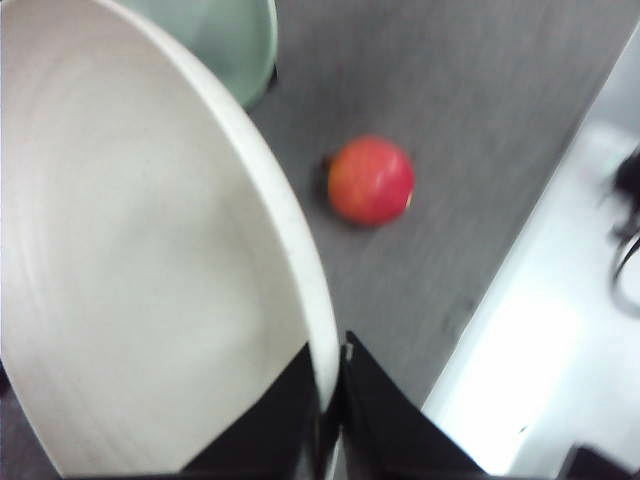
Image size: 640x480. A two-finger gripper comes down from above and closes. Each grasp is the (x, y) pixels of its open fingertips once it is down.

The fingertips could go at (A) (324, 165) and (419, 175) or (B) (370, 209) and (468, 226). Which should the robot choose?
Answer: A

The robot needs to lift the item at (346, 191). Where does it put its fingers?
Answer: [[323, 176], [418, 193]]

